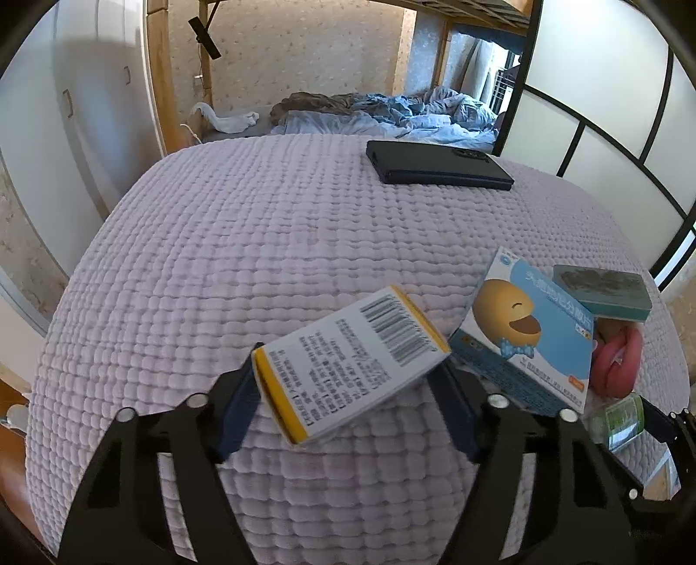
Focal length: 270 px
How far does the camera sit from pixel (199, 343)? About 114 millimeters
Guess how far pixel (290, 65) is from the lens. About 1540 millimeters
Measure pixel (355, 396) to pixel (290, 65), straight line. About 2310 millimeters
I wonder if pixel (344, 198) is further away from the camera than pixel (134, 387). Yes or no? Yes
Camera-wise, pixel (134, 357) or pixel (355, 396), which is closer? Pixel (355, 396)
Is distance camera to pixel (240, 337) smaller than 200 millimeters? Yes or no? Yes
